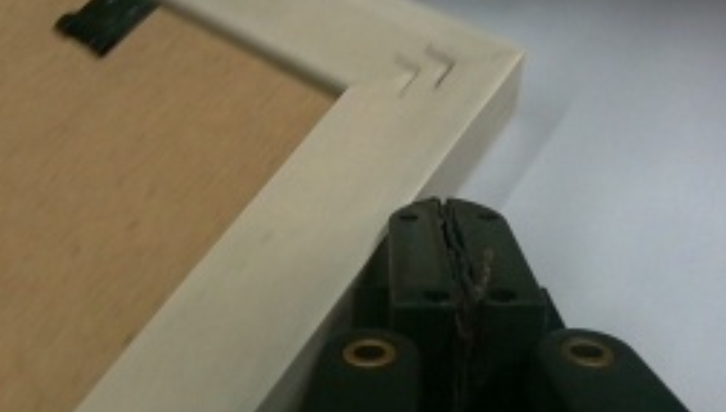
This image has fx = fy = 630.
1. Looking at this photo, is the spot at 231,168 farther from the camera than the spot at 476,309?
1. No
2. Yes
2.
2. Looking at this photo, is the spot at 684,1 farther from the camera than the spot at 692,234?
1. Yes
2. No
1.
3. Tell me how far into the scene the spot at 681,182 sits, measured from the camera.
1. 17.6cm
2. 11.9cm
2.
